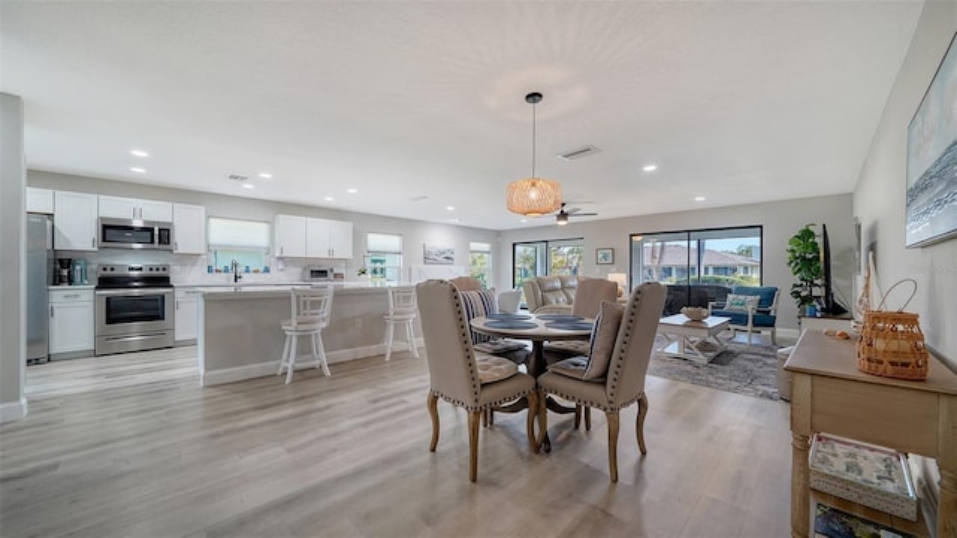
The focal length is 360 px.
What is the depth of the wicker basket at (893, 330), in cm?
122.7
